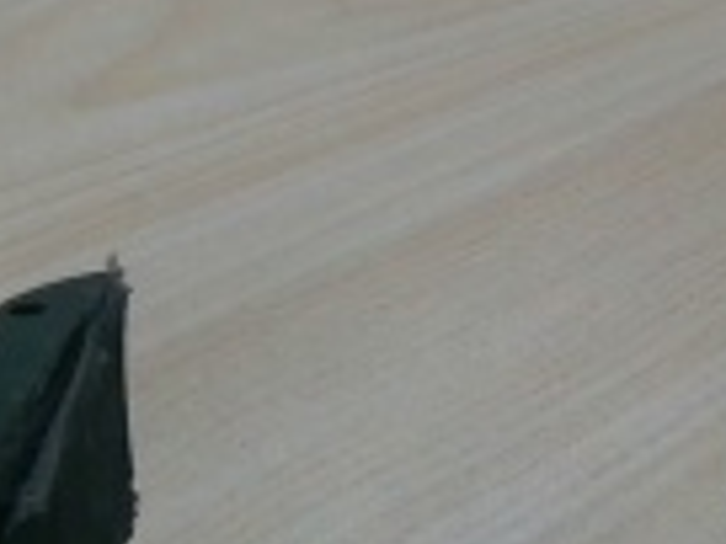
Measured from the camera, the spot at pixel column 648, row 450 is 6.3 inches away.
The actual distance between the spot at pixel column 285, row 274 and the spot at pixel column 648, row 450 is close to 2.3 inches.
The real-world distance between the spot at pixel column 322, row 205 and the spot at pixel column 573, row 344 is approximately 1.8 inches.
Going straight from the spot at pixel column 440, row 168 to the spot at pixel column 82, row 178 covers 2.3 inches.
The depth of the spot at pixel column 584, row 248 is 7.3 inches.
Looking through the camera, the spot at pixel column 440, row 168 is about 7.6 inches away.
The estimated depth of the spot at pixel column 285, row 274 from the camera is 6.7 inches.
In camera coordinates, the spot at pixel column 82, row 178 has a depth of 7.0 inches.
